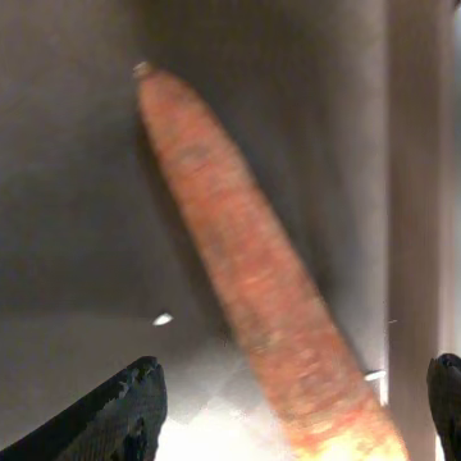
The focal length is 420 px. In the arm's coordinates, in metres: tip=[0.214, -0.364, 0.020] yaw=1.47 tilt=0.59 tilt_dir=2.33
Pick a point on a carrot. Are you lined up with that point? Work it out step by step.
Carrot: at (337, 427)
Spot straight below the gripper: (284, 373)
Gap right in the picture ≈ 0.012 m
Gap up in the picture ≈ -0.014 m
Picture right, in the arm's axes = (cos(yaw), sin(yaw)) = (cos(1.47), sin(1.47)) = (0.101, 0.995)
Picture up, in the arm's axes = (-sin(yaw), cos(yaw)) = (-0.995, 0.101)
Move = gap right * picture right + gap up * picture up = 0.012 * (0.101, 0.995) + (-0.014) * (-0.995, 0.101) = (0.015, 0.011) m
Goal = tip + move = (0.214, -0.364) + (0.015, 0.011) = (0.229, -0.353) m
Distance to move = sqrt(0.015^2 + 0.011^2) = 0.019 m
Lined up (within 0.02 m)? 0.019 < 0.02, so yes
